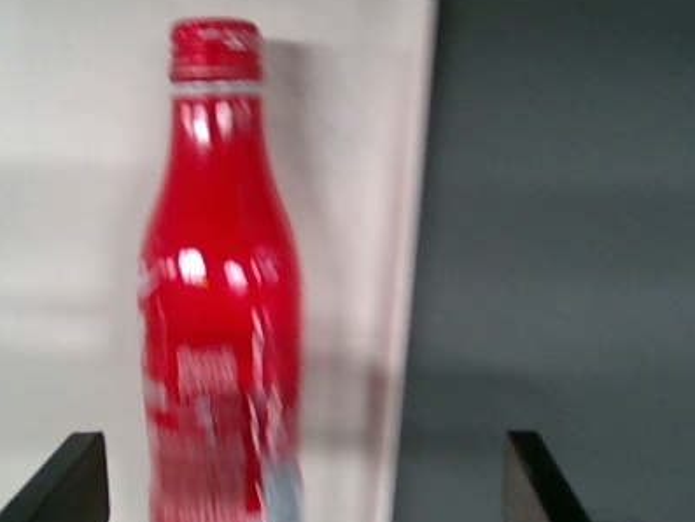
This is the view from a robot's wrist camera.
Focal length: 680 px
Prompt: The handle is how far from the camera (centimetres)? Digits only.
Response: Not found

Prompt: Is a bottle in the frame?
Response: Yes

